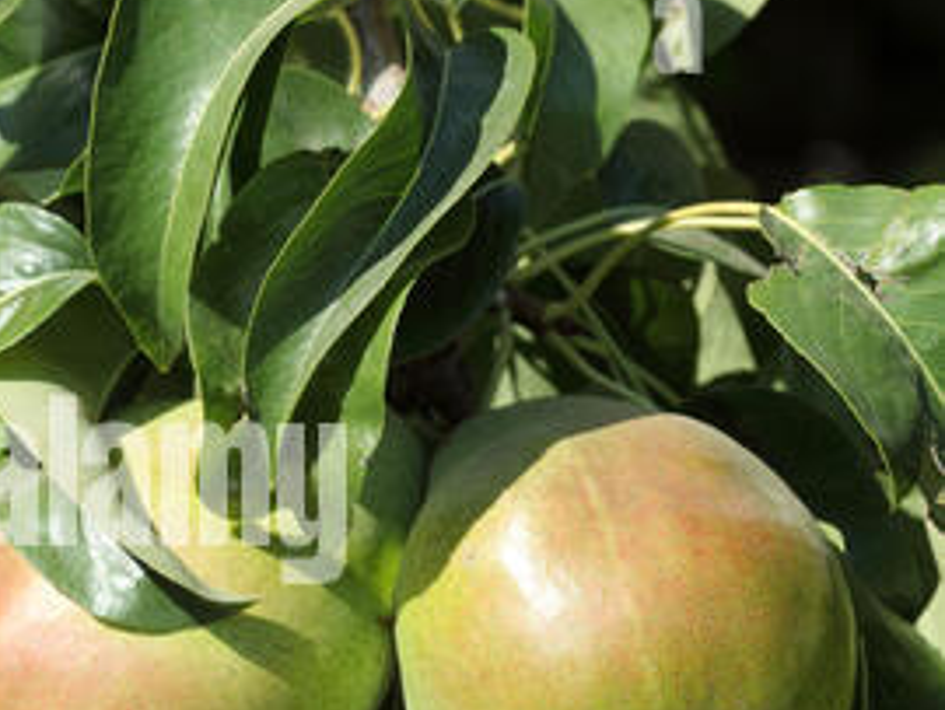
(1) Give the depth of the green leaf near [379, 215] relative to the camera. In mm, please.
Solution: 451 mm
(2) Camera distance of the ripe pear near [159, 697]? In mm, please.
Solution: 458 mm
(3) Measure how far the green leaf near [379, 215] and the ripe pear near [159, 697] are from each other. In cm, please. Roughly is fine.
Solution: 8 cm
